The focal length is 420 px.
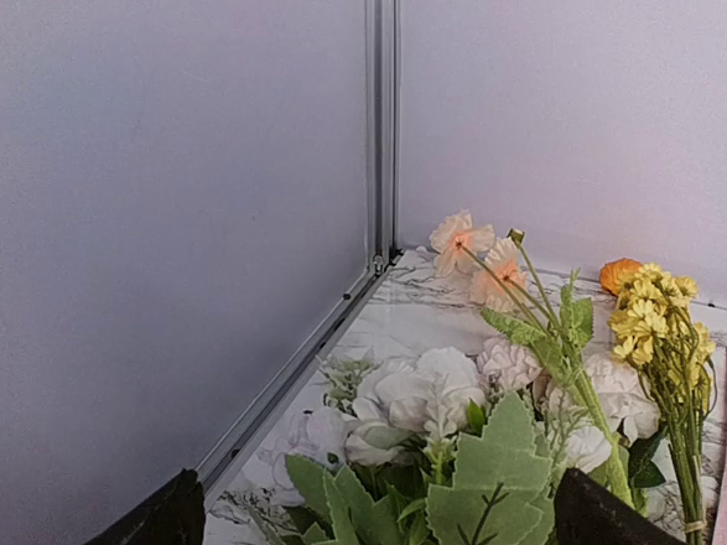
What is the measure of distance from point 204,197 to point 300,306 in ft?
0.538

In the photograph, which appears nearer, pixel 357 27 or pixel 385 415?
pixel 385 415

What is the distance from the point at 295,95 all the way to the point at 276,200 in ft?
0.295

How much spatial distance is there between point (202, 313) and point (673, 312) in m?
0.312

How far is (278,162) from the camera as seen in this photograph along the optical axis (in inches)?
12.81

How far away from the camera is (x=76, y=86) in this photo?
153mm

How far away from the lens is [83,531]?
0.174m

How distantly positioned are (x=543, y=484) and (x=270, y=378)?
271 millimetres

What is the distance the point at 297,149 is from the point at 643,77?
14.31 inches

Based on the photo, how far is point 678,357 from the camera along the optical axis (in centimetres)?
20.2

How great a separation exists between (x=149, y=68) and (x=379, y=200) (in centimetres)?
34.8

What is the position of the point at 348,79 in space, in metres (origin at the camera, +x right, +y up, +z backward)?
(-0.016, 0.202, -0.408)

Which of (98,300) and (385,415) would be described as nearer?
(385,415)

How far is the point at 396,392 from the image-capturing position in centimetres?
15.3

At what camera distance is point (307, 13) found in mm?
313

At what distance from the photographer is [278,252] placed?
346 mm

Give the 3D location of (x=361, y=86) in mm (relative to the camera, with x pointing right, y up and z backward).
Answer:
(-4, 207, -435)

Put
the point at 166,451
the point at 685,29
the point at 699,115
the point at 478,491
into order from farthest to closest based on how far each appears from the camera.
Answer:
1. the point at 699,115
2. the point at 685,29
3. the point at 166,451
4. the point at 478,491

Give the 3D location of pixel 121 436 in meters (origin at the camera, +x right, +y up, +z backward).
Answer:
(-0.145, -0.097, -0.208)

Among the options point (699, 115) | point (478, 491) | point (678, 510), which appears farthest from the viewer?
point (699, 115)

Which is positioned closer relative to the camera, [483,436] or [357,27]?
[483,436]

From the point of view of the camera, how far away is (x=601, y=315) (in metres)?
0.365

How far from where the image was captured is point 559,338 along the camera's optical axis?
243 mm
